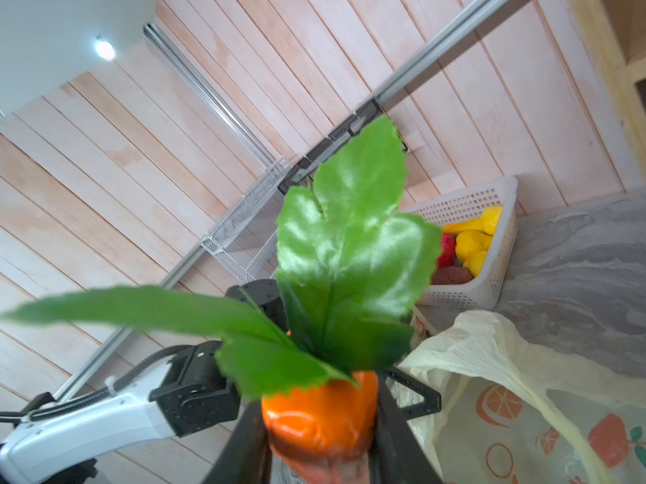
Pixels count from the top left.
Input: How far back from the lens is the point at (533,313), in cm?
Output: Roughly 43.6 cm.
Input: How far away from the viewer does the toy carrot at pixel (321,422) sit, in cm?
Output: Roughly 6.6 cm.
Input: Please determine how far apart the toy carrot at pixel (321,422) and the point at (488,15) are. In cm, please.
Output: Roughly 53.1 cm.
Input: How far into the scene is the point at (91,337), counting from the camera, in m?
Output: Roughly 0.623 m.
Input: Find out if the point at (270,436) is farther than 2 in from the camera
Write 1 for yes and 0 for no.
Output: 1
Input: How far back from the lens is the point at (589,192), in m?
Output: Roughly 0.514 m.
